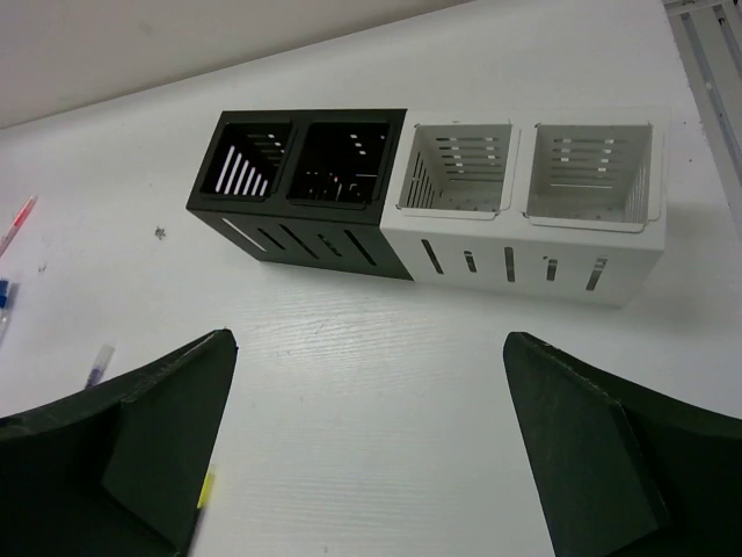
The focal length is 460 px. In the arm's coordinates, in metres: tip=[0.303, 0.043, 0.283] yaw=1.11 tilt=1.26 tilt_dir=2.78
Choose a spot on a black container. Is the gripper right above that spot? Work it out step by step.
Black container: at (292, 182)
Where the gripper would land: (467, 418)
Offset right in the image ~ -0.114 m
Offset up in the image ~ 0.182 m
Image right, in the arm's axes = (cos(yaw), sin(yaw)) = (cos(1.11), sin(1.11)) = (0.445, 0.896)
Image up, in the arm's axes = (-sin(yaw), cos(yaw)) = (-0.896, 0.445)
Move = offset right * image right + offset up * image up = -0.114 * (0.445, 0.896) + 0.182 * (-0.896, 0.445) = (-0.214, -0.021) m
New position = tip + move = (0.303, 0.043) + (-0.214, -0.021) = (0.089, 0.022) m
Length of the move = sqrt((-0.214)**2 + (-0.021)**2) = 0.215 m
Lined up (within 0.02 m)? 0.215 >= 0.02, so no
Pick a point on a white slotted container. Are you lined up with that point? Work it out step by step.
White slotted container: at (518, 202)
Where the gripper would land: (467, 418)
Offset right in the image ~ 0.061 m
Offset up in the image ~ 0.130 m
Image right, in the arm's axes = (cos(yaw), sin(yaw)) = (cos(1.11), sin(1.11)) = (0.445, 0.896)
Image up, in the arm's axes = (-sin(yaw), cos(yaw)) = (-0.896, 0.445)
Move = offset right * image right + offset up * image up = 0.061 * (0.445, 0.896) + 0.130 * (-0.896, 0.445) = (-0.089, 0.113) m
New position = tip + move = (0.303, 0.043) + (-0.089, 0.113) = (0.214, 0.156) m
Length of the move = sqrt((-0.089)**2 + 0.113**2) = 0.144 m
Lined up (within 0.02 m)? 0.144 >= 0.02, so no
